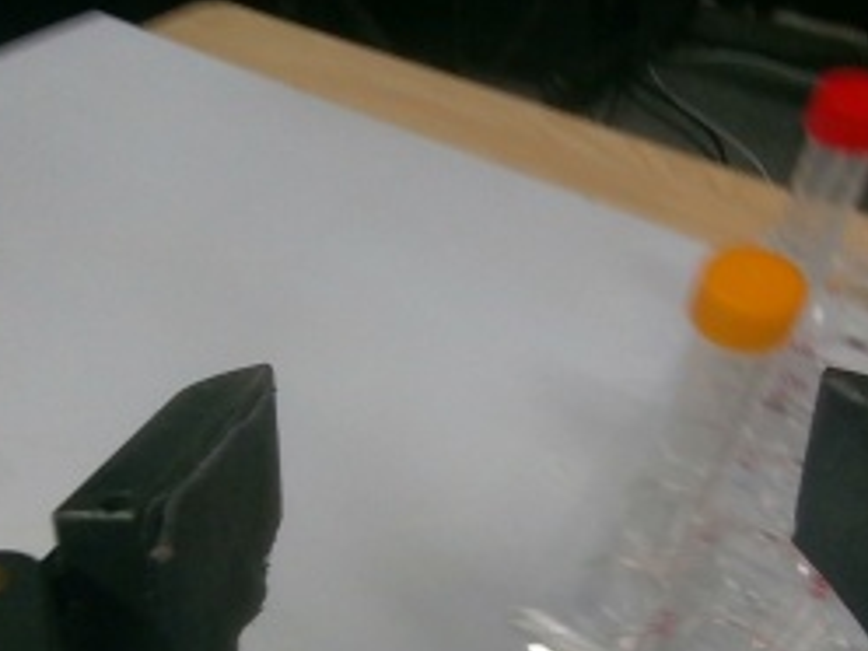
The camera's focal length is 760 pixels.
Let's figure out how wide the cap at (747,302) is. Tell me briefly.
Best guess: 1.9 cm.

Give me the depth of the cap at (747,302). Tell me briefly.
Depth: 14.5 cm.

